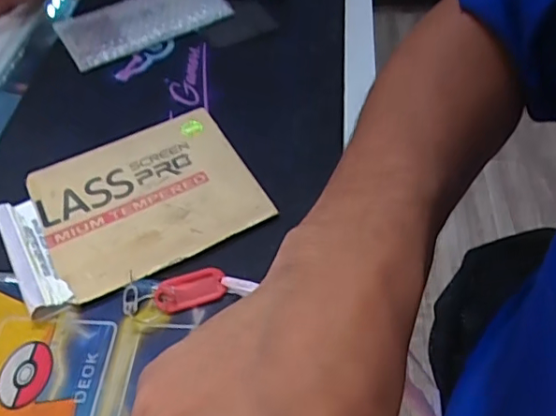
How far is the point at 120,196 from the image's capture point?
40.5 centimetres

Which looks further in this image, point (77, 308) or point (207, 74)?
point (207, 74)

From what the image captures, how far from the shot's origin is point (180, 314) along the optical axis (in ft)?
1.137

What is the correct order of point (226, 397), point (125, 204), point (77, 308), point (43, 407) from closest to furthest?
point (226, 397), point (43, 407), point (77, 308), point (125, 204)

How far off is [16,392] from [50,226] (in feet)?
0.386

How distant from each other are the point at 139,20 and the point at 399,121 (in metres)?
0.369

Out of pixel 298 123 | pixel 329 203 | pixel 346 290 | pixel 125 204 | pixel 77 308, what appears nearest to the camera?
pixel 346 290

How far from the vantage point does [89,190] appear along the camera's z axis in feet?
1.348

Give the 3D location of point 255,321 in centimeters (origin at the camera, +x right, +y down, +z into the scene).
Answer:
(-0.8, 3.8, 18.1)

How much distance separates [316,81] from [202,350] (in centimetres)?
32.9

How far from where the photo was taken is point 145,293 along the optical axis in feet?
1.163

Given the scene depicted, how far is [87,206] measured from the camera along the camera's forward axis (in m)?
0.403

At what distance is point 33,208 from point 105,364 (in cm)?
13.9

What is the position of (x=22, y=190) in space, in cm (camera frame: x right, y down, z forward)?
(-19.3, -1.3, 41.3)

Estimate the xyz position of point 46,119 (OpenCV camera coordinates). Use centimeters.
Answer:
(-19.9, -7.6, 46.7)

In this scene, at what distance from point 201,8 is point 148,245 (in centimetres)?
27.8

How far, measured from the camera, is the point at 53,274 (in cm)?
36.4

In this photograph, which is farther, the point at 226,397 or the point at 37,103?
the point at 37,103

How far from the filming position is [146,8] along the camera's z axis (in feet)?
1.786

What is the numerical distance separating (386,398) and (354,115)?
0.355 meters

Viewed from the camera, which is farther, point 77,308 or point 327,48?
point 327,48

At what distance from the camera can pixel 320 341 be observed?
0.176 m

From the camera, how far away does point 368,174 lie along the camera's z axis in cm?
23.3
